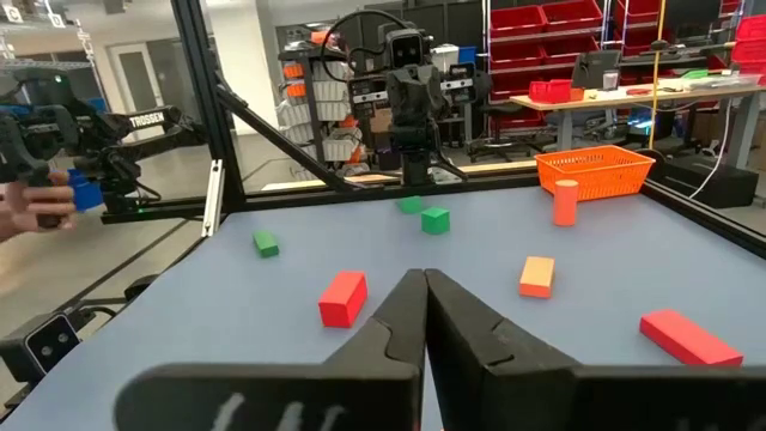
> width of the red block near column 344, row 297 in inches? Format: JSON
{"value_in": 1.5}
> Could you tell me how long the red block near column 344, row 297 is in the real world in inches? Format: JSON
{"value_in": 2.5}
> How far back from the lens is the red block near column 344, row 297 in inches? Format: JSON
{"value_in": 14.9}
